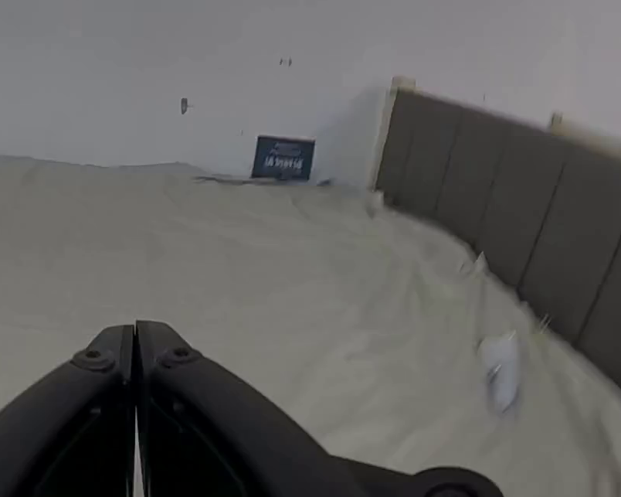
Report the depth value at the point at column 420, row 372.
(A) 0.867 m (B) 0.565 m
(B) 0.565 m
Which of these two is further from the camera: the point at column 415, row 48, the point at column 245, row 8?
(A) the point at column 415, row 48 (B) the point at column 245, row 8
(A) the point at column 415, row 48
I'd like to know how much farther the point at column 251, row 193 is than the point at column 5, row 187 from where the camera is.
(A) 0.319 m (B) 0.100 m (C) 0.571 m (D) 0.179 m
(A) 0.319 m
